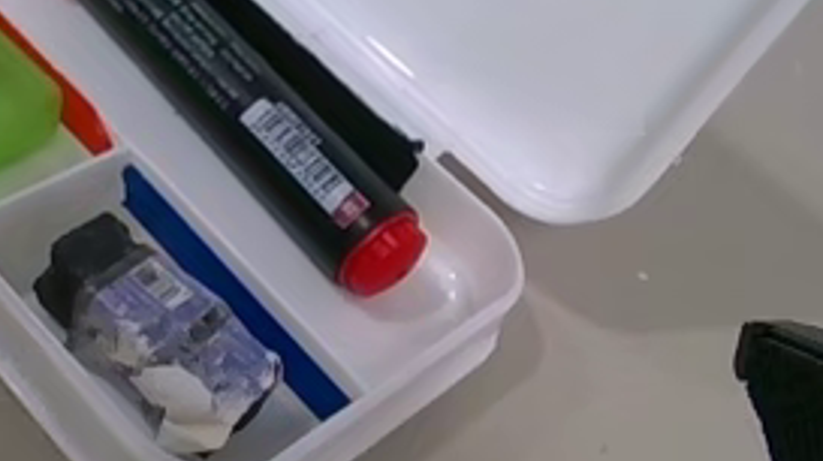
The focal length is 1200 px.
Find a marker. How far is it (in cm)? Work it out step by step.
Position in the image: (339, 209)
Edge pixels: (176, 97), (238, 36)
Size in pixels = sqrt((238 - 176)**2 + (97 - 36)**2) = 87 px
Physical size ~ 1.7 cm
Depth = focal length * physical size / size in pixels = 1200 * 1.7 / 87 = 23.4 cm
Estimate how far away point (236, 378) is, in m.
0.19
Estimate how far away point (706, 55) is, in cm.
22.1
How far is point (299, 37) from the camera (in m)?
0.25
